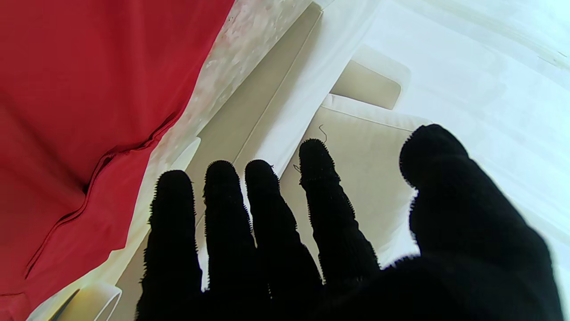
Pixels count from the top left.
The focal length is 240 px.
- What distance is point (117, 24) from the camera at in m? Roughly is fine.
- 0.17 m, roughly.
- depth check: point (389, 220) beyond point (423, 164)? (Y/N)
- Y
- What distance separates point (24, 64) from the camera in m? Roughly is fine.
- Close to 0.13 m.
- Between point (383, 208) and point (62, 96), which is at greater depth?
- I'd go with point (383, 208).
- Quick sanity check: point (218, 102) more than 0.6 m out from the camera? (Y/N)
- N
- Between point (389, 220) and point (423, 164), what's the distance in m? Roughly is fine.
- Estimated: 0.38 m.
